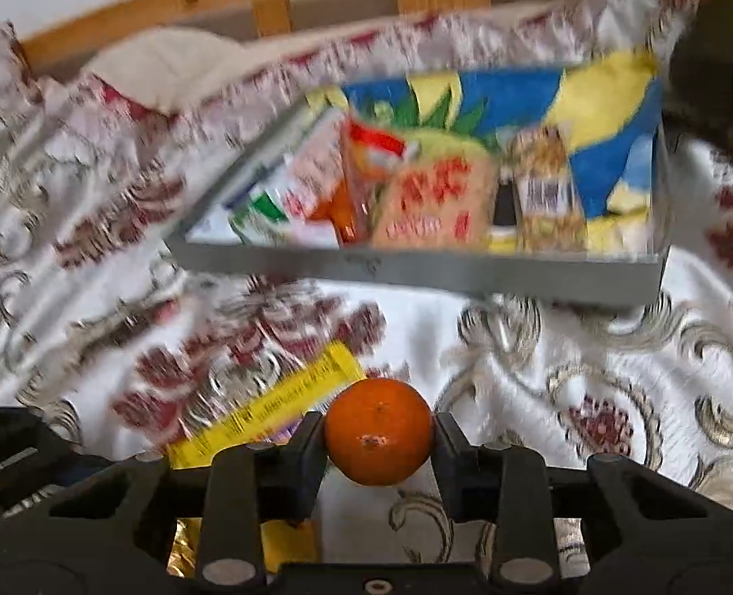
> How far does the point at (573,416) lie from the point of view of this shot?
approximately 22.1cm
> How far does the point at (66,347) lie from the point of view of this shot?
approximately 32.7cm
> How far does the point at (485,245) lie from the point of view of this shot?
approximately 29.1cm
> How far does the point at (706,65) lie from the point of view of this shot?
approximately 24.2cm
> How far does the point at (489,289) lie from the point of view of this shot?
approximately 27.5cm
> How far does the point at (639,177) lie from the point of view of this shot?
approximately 28.8cm
